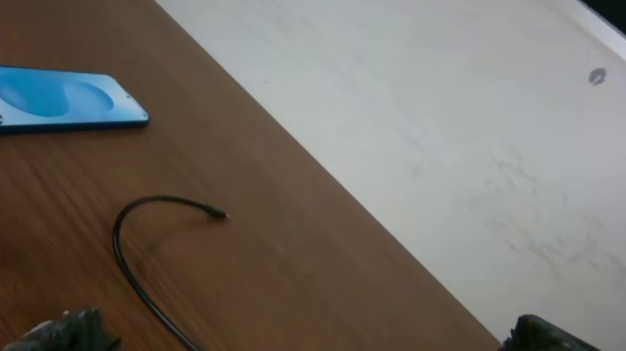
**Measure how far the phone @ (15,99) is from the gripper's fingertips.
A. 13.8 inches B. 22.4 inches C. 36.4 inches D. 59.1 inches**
A

